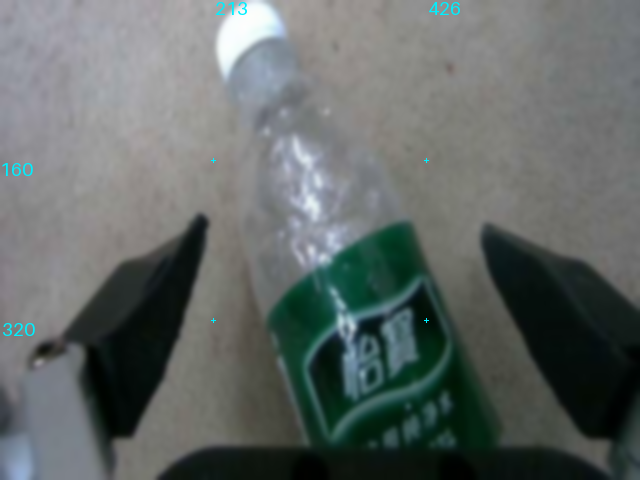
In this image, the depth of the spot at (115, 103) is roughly 16.4 cm.
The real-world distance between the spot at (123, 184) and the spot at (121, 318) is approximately 10.4 cm.
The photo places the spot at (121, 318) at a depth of 7.3 cm.
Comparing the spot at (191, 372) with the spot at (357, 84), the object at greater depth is the spot at (357, 84).
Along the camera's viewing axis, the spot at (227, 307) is 15.0 cm out.
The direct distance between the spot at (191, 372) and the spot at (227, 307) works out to 2.6 cm.
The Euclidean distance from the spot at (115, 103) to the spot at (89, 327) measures 12.6 cm.
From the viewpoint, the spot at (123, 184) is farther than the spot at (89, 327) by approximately 8.7 cm.
